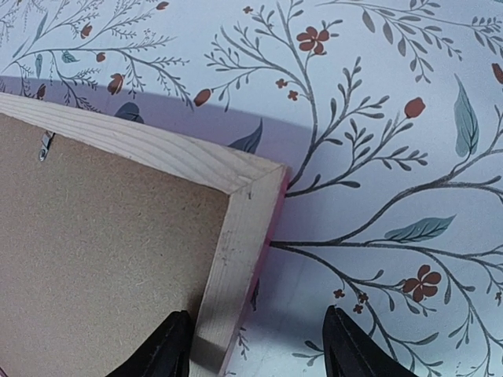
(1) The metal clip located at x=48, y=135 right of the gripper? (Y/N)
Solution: N.
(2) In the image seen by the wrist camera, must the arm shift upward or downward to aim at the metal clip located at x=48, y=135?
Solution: up
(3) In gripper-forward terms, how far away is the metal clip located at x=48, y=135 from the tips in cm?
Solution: 5.7
